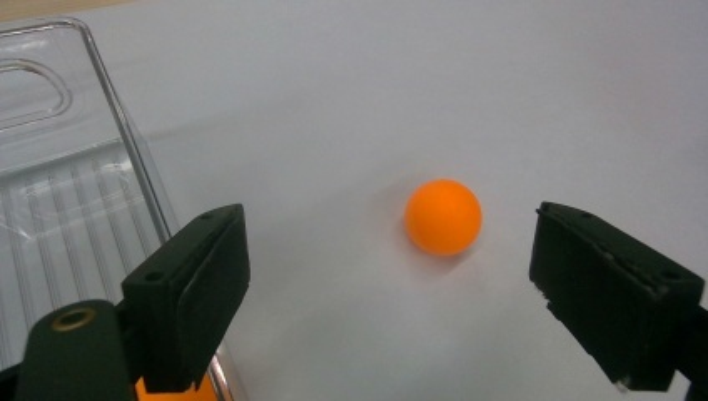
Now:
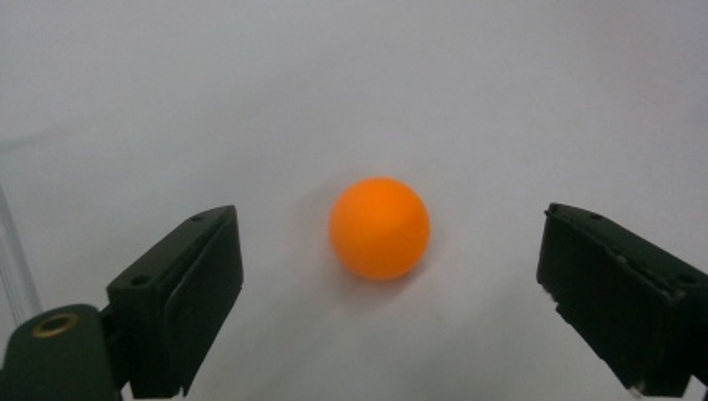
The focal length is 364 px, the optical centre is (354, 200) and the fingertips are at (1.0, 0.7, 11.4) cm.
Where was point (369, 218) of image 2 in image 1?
[438, 209]
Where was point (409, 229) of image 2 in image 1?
[465, 220]
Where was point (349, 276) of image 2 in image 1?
[416, 255]
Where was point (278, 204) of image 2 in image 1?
[358, 197]
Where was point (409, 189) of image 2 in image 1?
[468, 189]
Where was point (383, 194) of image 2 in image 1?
[446, 192]
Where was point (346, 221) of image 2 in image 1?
[417, 212]
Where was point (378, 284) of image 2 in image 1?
[437, 262]
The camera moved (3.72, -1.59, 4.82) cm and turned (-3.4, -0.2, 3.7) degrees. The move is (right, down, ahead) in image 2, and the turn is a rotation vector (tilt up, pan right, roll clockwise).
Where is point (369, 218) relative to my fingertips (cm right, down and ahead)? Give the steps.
In image 1: (438, 209)
Lens distortion: small
Without the rotation = (438, 209) rotated by (3.4, 0.2, -3.7) degrees = (439, 182)
Shift in x = 439 − 369 = 70 px
Pixels from centre = 439 − 354 = 85 px
Depth = (focal length × move right − pixels from centre × move ahead) / shift = (364 × 3.72 − 85 × 4.82) / 70 = (1354.08 − 409.7) / 70 = 944.38 / 70 = 13.5 cm
Right of the camera = (x − centre x) × depth / focal length = (369 − 354) × 13.5 / 364 = 0.6 cm
Down from the camera = (y − centre y) × depth / focal length = (218 − 200) × 13.5 / 364 = 0.7 cm
Offset = (right, down, depth) − fingertips = (0.6, 0.7, 13.5) − (1.0, 0.7, 11.4) = (-0.4, 0.0, 2.1) cm
Between the fingers? no
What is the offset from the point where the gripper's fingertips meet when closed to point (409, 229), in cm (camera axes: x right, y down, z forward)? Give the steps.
In image 1: (465, 220)
Lens distortion: small
Without the rotation = (465, 220) rotated by (3.4, 0.2, -3.7) degrees = (467, 191)
Shift in x = 467 − 409 = 58 px
Pixels from centre = 467 − 354 = 113 px
Depth = (focal length × move right − pixels from centre × move ahead) / shift = (364 × 3.72 − 113 × 4.82) / 58 = (1354.08 − 544.66) / 58 = 809.42 / 58 = 14.0 cm
Right of the camera = (x − centre x) × depth / focal length = (409 − 354) × 14.0 / 364 = 2.1 cm
Down from the camera = (y − centre y) × depth / focal length = (229 − 200) × 14.0 / 364 = 1.1 cm
Offset = (right, down, depth) − fingertips = (2.1, 1.1, 14.0) − (1.0, 0.7, 11.4) = (1.1, 0.4, 2.6) cm
Between the fingers? no
